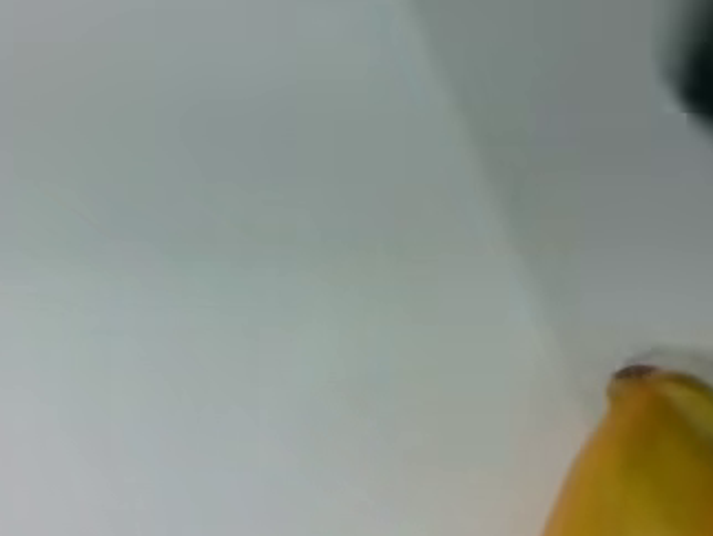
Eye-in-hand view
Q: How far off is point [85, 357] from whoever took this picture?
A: 182mm.
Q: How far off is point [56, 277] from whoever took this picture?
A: 182mm.
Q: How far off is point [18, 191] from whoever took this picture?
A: 182mm.
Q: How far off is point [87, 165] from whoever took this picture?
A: 182mm.
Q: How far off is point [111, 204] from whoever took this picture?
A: 182mm.
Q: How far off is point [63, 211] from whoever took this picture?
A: 182mm.
